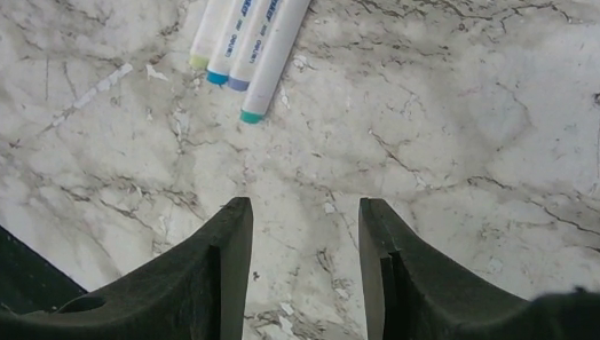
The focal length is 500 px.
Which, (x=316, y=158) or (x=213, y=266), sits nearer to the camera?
(x=213, y=266)

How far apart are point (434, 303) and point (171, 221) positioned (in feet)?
0.859

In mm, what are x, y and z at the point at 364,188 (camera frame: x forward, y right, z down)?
(239, 31, 9)

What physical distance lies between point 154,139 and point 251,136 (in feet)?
0.235

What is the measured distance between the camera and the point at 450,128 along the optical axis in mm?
212

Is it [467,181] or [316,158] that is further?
[316,158]

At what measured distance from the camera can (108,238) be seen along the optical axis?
1.135ft

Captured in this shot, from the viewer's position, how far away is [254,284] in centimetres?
28.8

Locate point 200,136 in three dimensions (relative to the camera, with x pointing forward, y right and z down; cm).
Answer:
(28.5, -5.6, -1.9)

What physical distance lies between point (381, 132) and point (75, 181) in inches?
9.03

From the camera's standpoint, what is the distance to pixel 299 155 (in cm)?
25.4

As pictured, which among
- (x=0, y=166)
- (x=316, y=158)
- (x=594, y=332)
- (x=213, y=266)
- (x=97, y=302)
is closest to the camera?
(x=594, y=332)

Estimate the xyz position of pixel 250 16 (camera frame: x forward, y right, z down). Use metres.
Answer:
(0.239, -0.024, -0.075)

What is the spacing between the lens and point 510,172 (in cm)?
20.3

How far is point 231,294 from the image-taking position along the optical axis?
11.7cm

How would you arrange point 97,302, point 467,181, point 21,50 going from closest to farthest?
point 97,302, point 467,181, point 21,50

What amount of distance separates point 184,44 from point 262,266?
13.1 cm

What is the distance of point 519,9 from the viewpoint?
7.37 inches

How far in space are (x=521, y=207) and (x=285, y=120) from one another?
0.119 meters

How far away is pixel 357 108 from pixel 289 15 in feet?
0.177

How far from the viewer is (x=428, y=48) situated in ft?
0.685

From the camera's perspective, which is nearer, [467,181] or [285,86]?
[467,181]

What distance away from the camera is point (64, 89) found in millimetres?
335
